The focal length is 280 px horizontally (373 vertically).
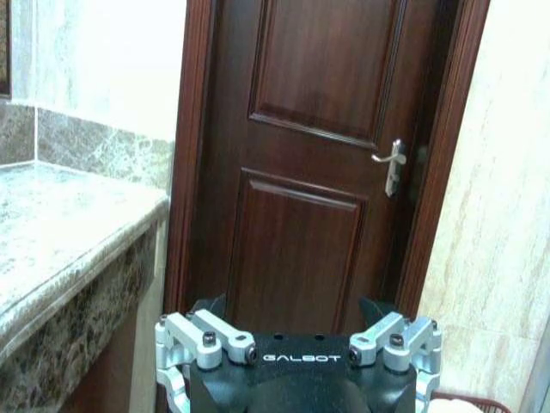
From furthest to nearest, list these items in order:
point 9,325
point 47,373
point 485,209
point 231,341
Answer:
point 485,209 > point 47,373 > point 9,325 > point 231,341

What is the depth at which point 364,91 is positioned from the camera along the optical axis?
908mm

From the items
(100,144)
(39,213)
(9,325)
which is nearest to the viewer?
(9,325)

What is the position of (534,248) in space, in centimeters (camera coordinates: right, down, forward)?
(83.2, 9.4, 90.9)

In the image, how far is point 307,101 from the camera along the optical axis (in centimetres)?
90.6

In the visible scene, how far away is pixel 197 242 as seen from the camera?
0.925 meters

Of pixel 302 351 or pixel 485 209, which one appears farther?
pixel 485 209

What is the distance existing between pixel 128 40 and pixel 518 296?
1352 millimetres

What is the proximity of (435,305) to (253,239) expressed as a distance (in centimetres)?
63.1

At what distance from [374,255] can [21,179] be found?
3.349 feet

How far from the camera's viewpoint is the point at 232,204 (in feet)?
3.111

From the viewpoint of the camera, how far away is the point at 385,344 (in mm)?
135

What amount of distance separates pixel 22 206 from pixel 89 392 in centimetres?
41.0

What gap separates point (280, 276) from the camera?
100.3cm

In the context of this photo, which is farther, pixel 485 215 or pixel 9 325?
pixel 485 215

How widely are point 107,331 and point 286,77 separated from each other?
0.710 m

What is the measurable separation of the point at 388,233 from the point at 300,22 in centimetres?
60.5

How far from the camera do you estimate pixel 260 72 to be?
0.884m

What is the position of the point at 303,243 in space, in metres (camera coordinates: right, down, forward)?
(0.084, 0.088, 0.984)

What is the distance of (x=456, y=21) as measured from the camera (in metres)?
0.811

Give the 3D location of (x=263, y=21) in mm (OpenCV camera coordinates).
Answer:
(-51, -436, 859)

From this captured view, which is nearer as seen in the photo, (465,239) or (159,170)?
(159,170)

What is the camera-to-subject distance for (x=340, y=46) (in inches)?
34.72
